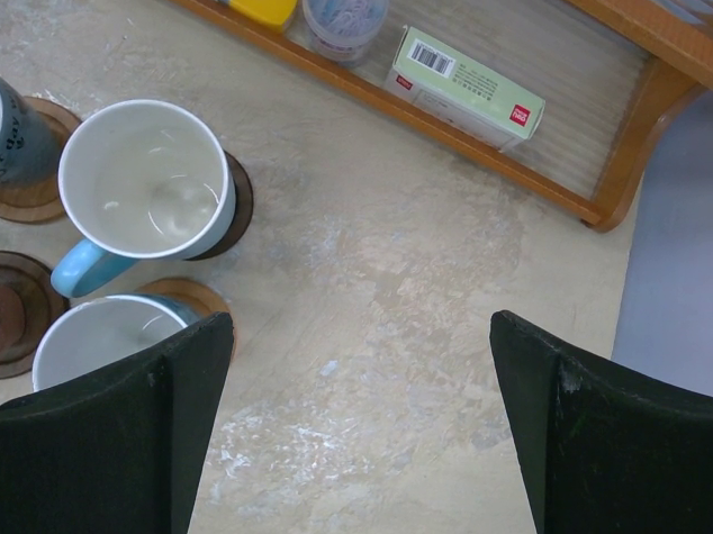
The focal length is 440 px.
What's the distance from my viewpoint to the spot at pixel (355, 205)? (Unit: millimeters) 357 millimeters.
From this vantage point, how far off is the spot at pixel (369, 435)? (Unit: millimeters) 353 millimeters.
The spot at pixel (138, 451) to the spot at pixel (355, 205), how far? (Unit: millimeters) 285 millimeters.
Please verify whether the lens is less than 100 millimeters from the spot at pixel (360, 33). No.
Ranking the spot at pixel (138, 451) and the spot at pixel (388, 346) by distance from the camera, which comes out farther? The spot at pixel (388, 346).
